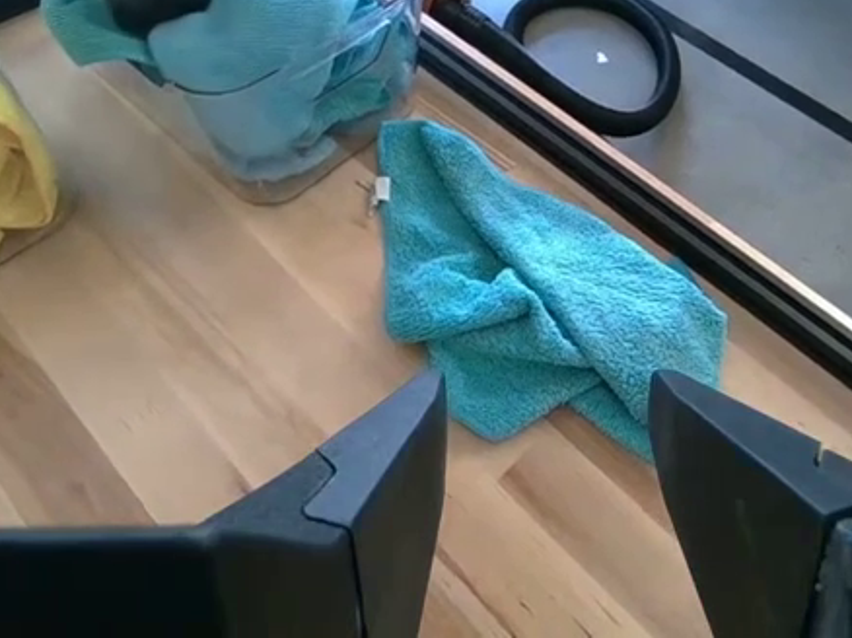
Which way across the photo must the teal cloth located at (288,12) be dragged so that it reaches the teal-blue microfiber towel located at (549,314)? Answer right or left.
Right
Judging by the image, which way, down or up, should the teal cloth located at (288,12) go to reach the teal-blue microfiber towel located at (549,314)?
Down
